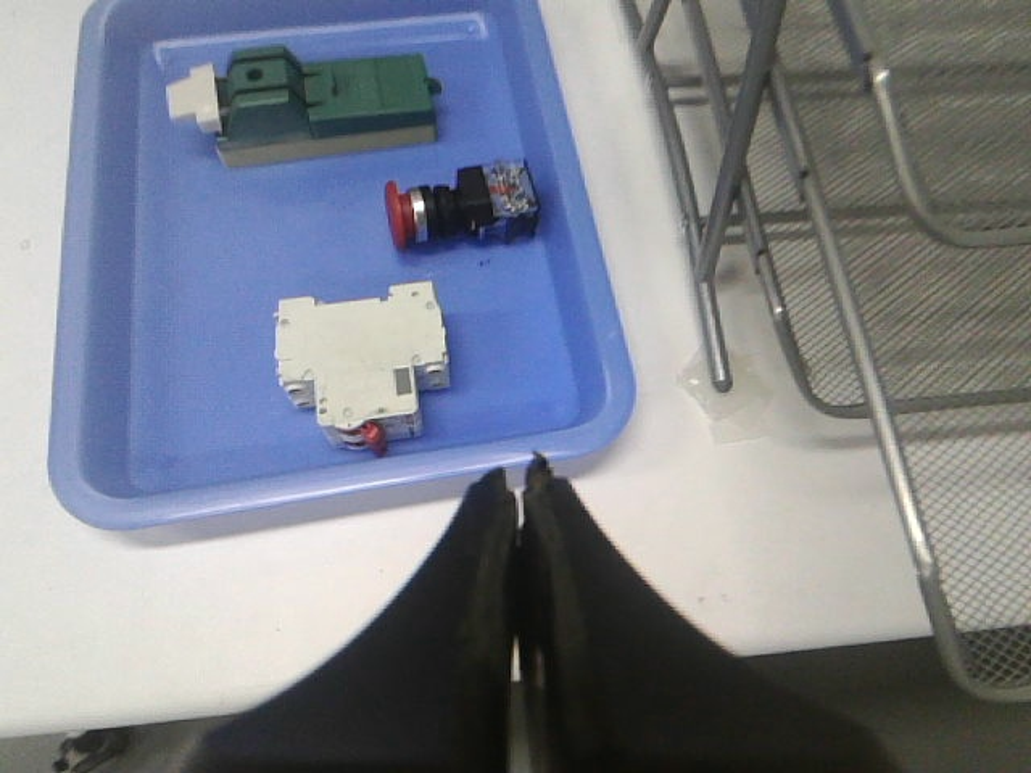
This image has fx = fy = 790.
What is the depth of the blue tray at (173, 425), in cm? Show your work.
True size ≈ 26.1 cm
Opposite edges: (63, 264), (603, 264)
Size in pixels = 603 − 63 = 540 px
Distance = focal length × true size ÷ size in pixels = 790 × 26.1 ÷ 540 = 38.2 cm
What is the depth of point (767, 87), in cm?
31.5
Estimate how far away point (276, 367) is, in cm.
39.2
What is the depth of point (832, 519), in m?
0.374
